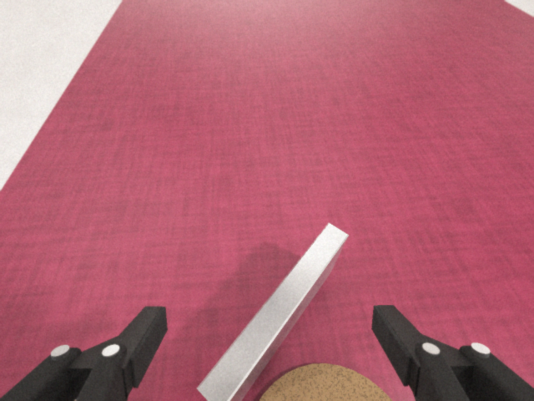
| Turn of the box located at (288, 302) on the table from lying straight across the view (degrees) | 51 |
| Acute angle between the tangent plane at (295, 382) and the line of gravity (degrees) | 90 |
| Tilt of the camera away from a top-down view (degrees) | 38 |
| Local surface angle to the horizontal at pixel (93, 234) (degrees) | 0 |
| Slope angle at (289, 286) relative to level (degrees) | 0 |
